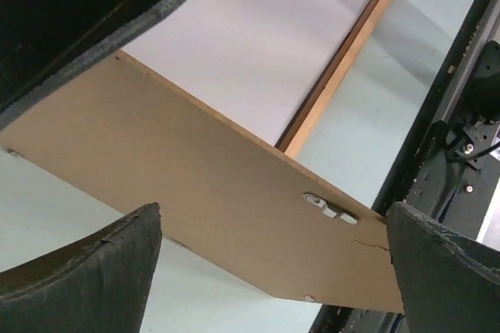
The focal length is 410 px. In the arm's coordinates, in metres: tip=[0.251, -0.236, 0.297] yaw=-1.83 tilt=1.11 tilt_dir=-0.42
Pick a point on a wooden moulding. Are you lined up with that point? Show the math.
Wooden moulding: at (292, 141)
Spot straight below the gripper: (191, 234)
Offset right in the image ≈ 0.107 m
Offset up in the image ≈ 0.105 m
Image right, in the arm's axes = (cos(yaw), sin(yaw)) = (cos(-1.83), sin(-1.83)) = (-0.256, -0.967)
Image up, in the arm's axes = (-sin(yaw), cos(yaw)) = (0.967, -0.256)
Move = offset right × image right + offset up × image up = 0.107 × (-0.256, -0.967) + 0.105 × (0.967, -0.256) = (0.074, -0.130) m
Goal = tip + move = (0.251, -0.236) + (0.074, -0.130) = (0.325, -0.366) m
Length of the move = √(0.074² + (-0.130)²) = 0.150 m
Lined up (within 0.02 m)? 0.150 ≥ 0.02, so no
